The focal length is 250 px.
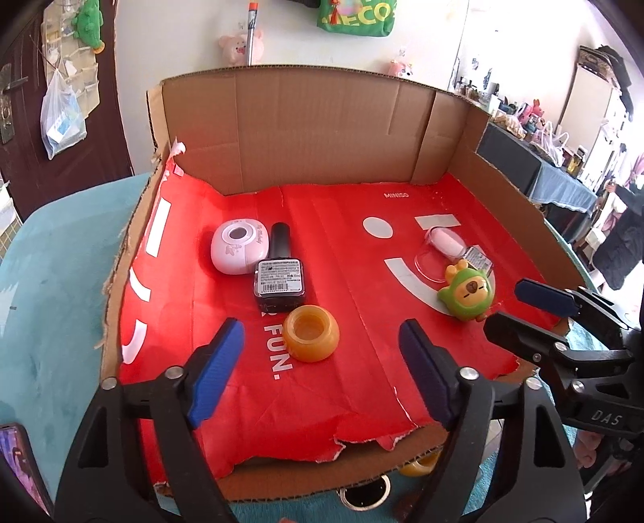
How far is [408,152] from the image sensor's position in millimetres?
274

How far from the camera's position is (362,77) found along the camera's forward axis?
0.193 metres

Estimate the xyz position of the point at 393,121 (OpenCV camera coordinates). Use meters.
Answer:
(0.082, -0.152, 0.240)

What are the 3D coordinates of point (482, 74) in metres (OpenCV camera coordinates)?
(0.982, -1.103, 0.939)

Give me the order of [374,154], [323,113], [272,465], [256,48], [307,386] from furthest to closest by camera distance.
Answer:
[256,48]
[374,154]
[323,113]
[307,386]
[272,465]

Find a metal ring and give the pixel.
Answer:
(364, 489)

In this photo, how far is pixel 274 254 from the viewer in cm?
18.2

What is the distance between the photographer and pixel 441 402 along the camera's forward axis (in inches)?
2.41

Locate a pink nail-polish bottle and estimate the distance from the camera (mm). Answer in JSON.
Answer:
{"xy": [450, 243], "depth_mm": 221}

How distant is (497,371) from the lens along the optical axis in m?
0.143

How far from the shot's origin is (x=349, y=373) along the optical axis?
0.472 ft

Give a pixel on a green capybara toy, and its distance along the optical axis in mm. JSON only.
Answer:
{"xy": [466, 297], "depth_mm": 163}

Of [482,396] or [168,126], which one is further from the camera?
[168,126]

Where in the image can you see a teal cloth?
(55, 281)

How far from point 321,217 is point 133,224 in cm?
16.8

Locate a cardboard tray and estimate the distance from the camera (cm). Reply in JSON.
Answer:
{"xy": [306, 132], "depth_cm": 22.8}

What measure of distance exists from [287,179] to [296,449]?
24.8 centimetres

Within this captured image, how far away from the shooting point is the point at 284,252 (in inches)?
7.26

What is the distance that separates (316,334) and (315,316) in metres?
0.012

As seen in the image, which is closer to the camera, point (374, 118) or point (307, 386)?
point (307, 386)

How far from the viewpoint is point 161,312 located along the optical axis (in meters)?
0.129

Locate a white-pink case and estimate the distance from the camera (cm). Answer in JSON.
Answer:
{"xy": [239, 245], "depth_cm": 17.5}

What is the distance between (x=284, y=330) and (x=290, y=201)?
0.144 meters
